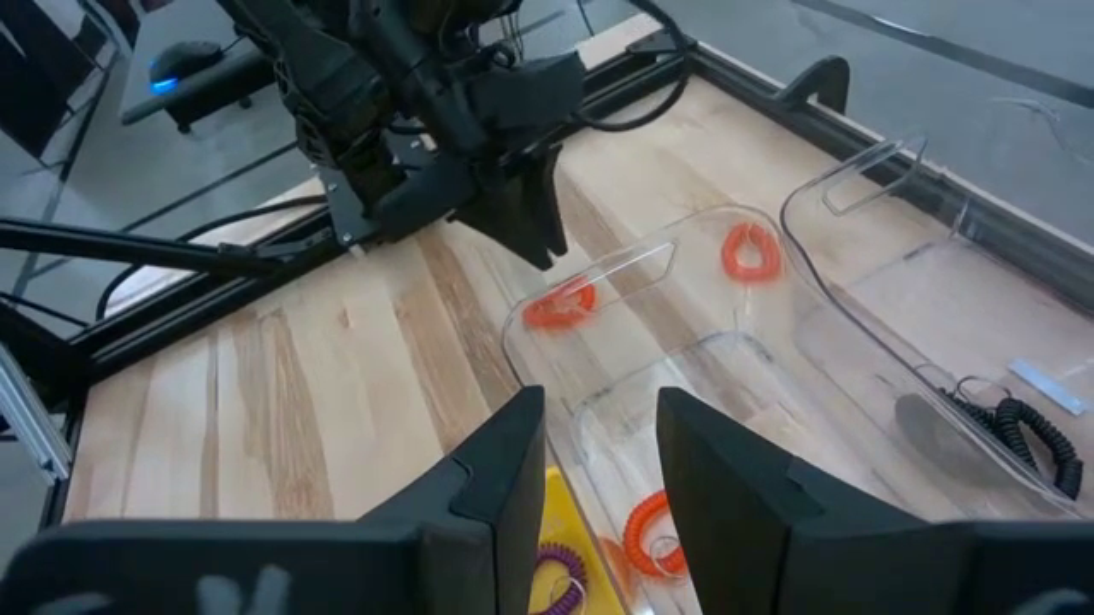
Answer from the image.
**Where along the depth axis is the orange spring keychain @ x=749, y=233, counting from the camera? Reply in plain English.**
Around 447mm.

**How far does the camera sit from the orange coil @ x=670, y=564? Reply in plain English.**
308mm from the camera.

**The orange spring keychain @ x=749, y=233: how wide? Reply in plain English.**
The orange spring keychain @ x=749, y=233: about 43mm.

